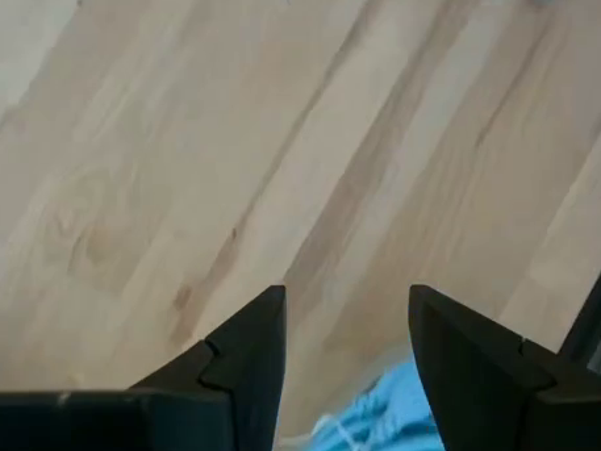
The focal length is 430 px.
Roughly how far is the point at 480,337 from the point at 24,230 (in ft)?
1.08

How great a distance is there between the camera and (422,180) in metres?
0.29

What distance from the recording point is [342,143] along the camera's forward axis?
0.974 ft

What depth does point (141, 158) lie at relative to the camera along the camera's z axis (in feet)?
1.00

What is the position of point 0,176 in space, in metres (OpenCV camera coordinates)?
(-0.220, -0.036, 0.311)

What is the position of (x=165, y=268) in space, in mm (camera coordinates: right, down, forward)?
(-95, 30, 299)

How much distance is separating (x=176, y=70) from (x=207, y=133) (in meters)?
0.05

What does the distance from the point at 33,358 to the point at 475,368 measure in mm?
324

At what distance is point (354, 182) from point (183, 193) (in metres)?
0.12

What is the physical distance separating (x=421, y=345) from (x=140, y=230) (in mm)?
250

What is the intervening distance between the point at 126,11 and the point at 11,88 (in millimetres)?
104

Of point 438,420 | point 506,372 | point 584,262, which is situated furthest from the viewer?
point 584,262

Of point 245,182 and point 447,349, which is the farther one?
point 245,182

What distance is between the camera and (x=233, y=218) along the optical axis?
0.30 meters

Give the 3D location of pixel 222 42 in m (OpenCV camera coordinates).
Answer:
(-0.056, -0.132, 0.307)

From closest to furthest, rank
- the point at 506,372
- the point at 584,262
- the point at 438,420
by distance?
the point at 506,372 < the point at 438,420 < the point at 584,262

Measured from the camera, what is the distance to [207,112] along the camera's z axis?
30.5 cm

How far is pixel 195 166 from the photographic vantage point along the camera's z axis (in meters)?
0.30

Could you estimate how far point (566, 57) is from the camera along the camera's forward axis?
290 mm

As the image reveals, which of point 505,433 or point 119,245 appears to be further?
point 119,245

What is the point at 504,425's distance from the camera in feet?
0.21

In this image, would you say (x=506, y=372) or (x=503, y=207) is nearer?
(x=506, y=372)

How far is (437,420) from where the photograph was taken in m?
0.09
